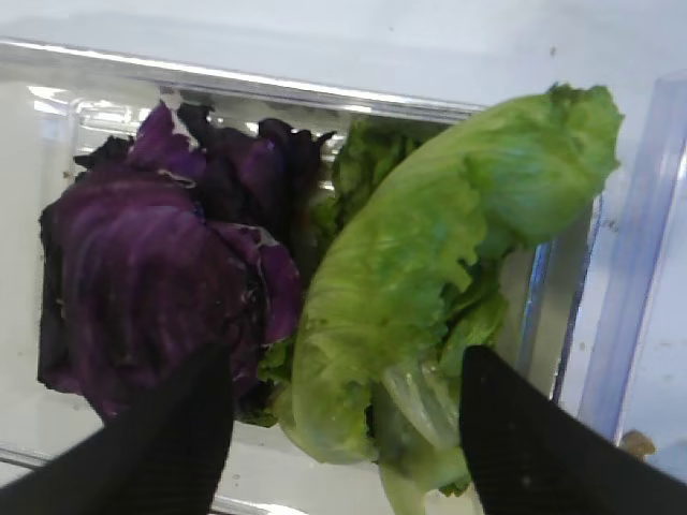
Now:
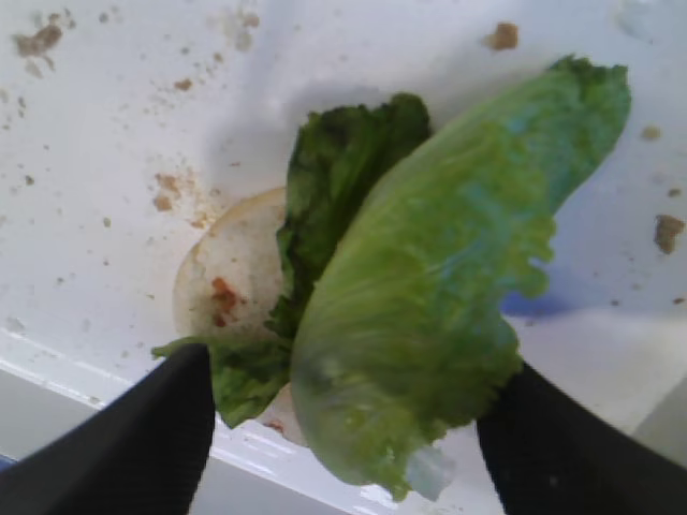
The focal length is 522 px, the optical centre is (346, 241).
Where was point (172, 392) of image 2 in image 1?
on the gripper
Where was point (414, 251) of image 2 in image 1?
moved
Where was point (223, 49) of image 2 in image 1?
out of view
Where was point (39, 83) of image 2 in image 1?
out of view
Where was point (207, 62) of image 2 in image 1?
out of view
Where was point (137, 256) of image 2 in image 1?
out of view
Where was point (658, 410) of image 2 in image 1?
out of view
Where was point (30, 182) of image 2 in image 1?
out of view
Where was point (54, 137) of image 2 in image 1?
out of view
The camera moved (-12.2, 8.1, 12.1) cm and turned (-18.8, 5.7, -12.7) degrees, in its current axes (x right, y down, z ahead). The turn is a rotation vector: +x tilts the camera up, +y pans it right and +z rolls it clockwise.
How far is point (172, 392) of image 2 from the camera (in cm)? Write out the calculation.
Same point in image 1: it moves with the camera, so can't triangulate
Depth ≈ 9.5 cm
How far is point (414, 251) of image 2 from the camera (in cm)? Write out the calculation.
Same point in image 1: it moved, so can't triangulate
Depth ≈ 10.4 cm
